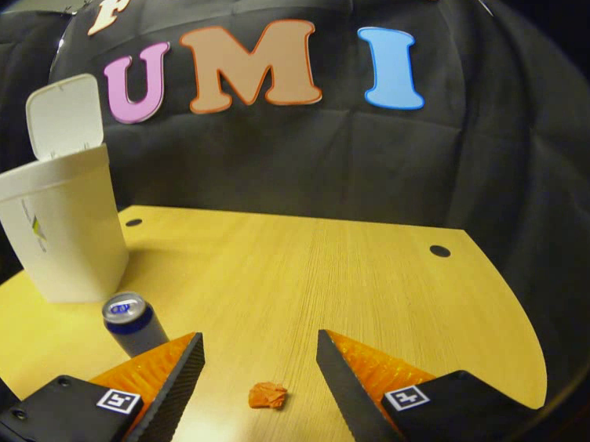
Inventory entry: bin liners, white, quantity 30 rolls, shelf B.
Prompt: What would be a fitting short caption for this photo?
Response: Robot gripper at a tidy-up table

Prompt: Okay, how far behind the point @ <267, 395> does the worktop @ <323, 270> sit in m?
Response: 0.260

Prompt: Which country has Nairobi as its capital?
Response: Nairobi is the capital of Kenya.

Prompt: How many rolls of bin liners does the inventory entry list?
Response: 30 rolls

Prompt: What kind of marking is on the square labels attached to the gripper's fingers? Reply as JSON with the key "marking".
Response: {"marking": "black and white fiducial marker pattern"}

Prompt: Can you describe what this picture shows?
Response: A two-fingered gripper reaches over a wooden table holding a small crumpled orange item, a drink can and a white bin with its lid up, in front of a black backdrop with colourful letters.

